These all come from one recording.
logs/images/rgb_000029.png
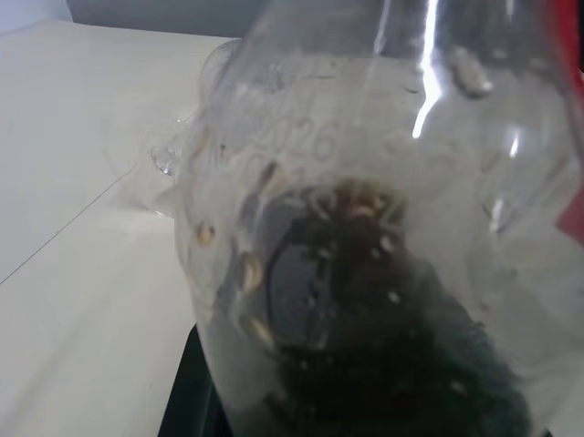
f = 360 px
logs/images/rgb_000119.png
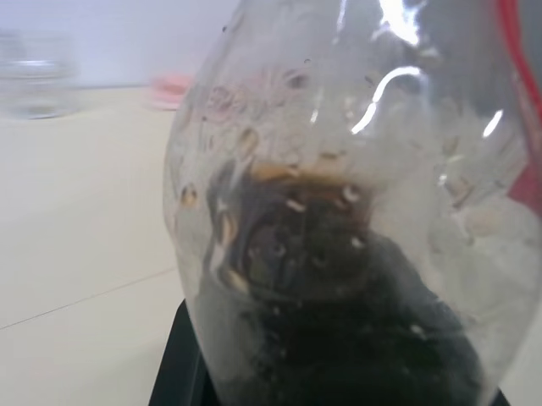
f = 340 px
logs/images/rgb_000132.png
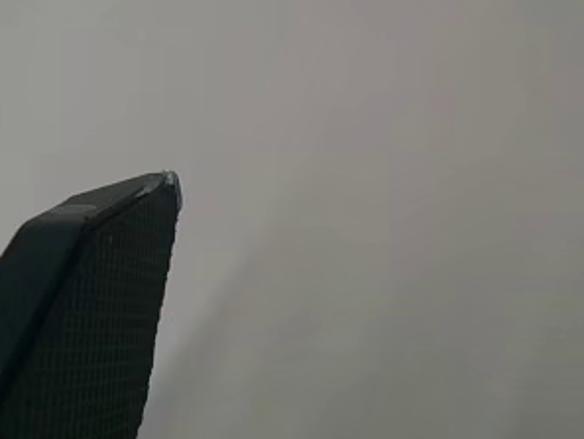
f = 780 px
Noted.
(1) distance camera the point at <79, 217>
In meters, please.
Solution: 0.081
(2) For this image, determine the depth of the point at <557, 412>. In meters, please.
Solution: 0.160
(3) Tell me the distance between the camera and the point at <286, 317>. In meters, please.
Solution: 0.183
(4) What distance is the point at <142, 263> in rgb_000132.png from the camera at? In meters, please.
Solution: 0.093
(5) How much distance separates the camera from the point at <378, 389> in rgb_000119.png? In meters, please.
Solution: 0.062
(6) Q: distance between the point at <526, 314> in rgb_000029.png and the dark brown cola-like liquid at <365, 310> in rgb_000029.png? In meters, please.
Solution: 0.086
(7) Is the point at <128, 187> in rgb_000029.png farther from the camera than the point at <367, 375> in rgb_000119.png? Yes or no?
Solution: yes
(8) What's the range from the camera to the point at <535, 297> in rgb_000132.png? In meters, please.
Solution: 0.176
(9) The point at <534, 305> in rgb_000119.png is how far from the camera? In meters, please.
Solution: 0.180
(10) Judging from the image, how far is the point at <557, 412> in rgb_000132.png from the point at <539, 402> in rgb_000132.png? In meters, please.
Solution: 0.004
